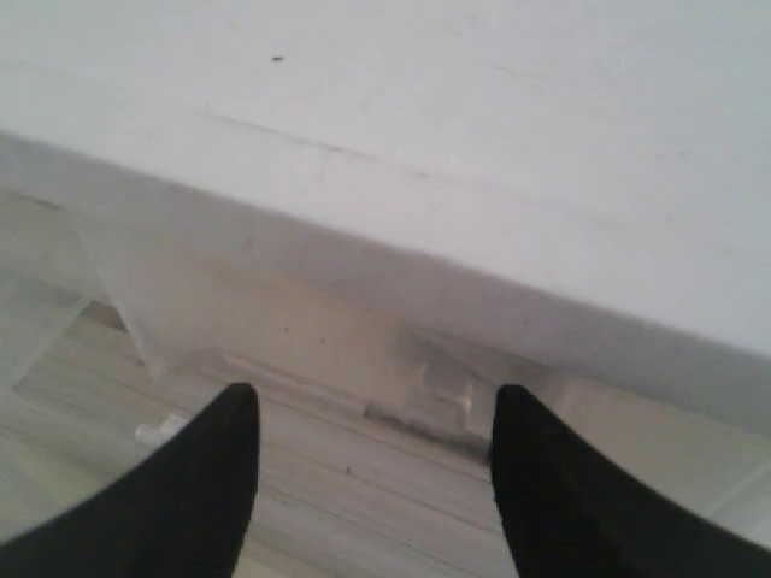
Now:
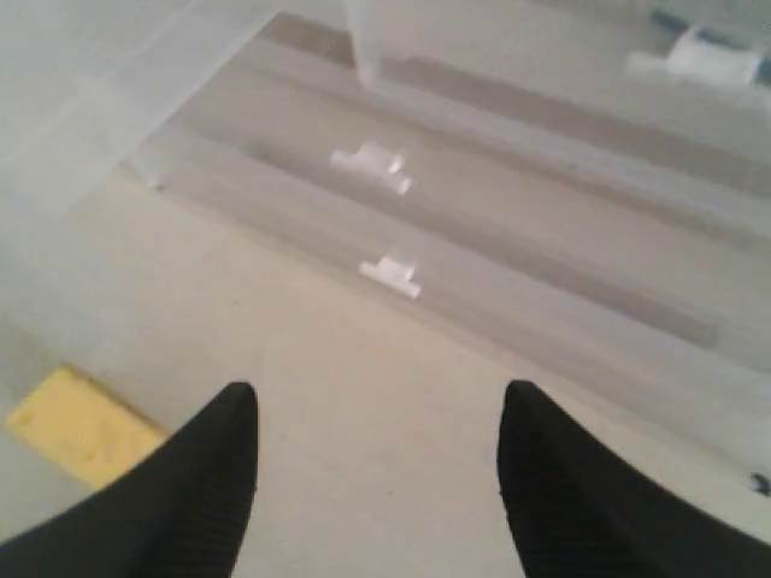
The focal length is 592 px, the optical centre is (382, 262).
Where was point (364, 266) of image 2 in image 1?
hidden
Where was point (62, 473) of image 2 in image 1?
out of view
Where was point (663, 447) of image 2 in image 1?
out of view
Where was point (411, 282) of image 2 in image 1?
hidden
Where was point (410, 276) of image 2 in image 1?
hidden
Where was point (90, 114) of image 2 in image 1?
out of view
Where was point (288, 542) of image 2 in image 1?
out of view
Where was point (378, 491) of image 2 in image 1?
out of view
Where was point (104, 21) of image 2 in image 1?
out of view
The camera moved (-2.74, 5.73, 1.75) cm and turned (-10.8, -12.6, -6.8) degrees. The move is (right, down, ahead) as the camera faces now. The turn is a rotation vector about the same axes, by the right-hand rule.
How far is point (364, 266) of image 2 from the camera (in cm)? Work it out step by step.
In image 1: hidden, so can't triangulate
Estimated depth ≈ 31.5 cm
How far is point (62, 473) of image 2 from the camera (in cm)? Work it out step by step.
In image 1: out of view, so can't triangulate
Estimated depth ≈ 26.9 cm
